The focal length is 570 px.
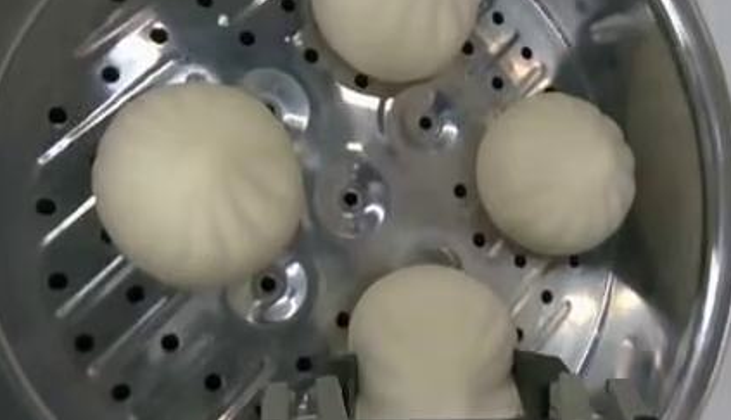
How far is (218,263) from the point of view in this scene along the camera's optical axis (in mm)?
206

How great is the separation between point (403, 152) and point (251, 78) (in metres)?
0.073

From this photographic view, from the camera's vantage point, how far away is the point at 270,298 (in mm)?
240

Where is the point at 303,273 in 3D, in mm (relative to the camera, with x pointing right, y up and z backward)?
(-26, -27, -244)

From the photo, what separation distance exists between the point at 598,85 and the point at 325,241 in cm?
14.8

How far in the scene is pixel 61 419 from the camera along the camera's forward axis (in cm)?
21.1

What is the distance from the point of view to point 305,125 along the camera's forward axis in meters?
0.253

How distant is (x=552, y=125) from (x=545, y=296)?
0.267ft

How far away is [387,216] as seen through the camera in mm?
254

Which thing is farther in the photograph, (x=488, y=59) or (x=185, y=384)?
(x=488, y=59)

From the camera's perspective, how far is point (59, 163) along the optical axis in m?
0.230

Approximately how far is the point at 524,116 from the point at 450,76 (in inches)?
1.83

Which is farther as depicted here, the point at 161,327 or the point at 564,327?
the point at 564,327

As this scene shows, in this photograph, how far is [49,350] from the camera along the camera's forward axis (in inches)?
8.47

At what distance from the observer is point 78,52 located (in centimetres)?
23.7

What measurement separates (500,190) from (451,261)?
0.039 metres

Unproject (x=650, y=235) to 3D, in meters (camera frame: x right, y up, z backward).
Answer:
(0.127, -0.011, -0.245)

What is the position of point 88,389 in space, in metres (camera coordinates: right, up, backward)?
(-0.102, -0.066, -0.218)

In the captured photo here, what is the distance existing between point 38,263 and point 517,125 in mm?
193

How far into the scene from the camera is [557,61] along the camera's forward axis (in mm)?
274
